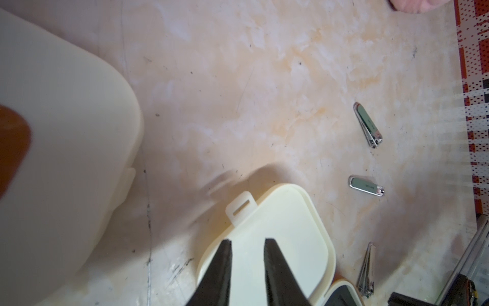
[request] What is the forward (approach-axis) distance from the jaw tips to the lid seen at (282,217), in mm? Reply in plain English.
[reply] The lid seen at (282,217) lies ahead of the gripper tips, along the gripper axis, by 45 millimetres.
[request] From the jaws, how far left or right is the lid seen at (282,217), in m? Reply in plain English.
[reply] Centering the tool tip on the lid seen at (282,217) calls for a sideways translation of 0.03 metres right.
